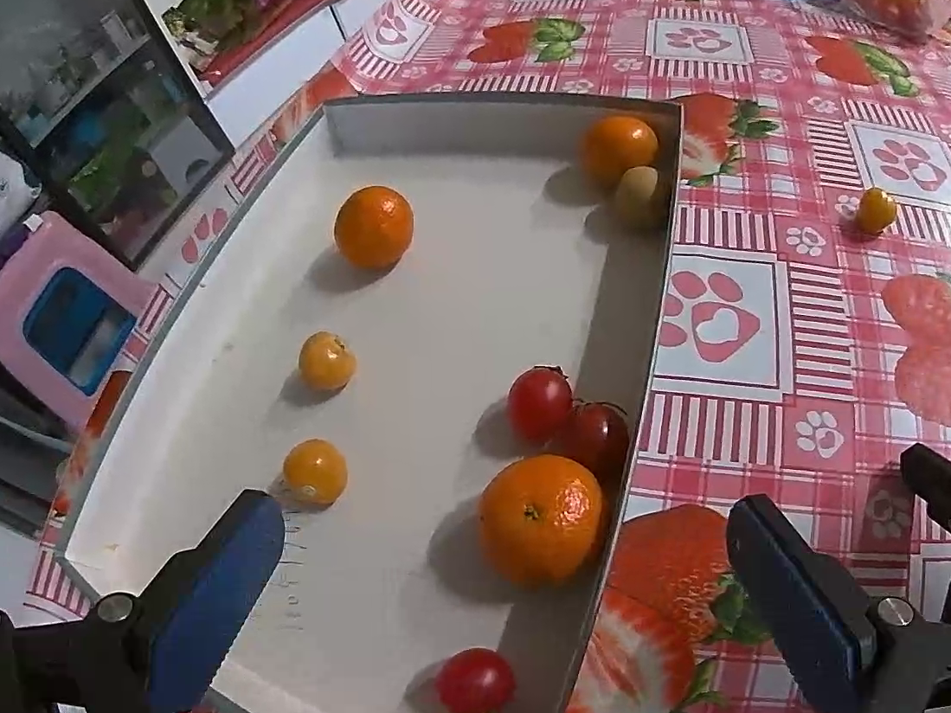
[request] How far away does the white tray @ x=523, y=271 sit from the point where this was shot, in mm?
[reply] 233
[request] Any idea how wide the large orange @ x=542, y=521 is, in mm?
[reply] 36
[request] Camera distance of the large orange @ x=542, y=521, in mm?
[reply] 141
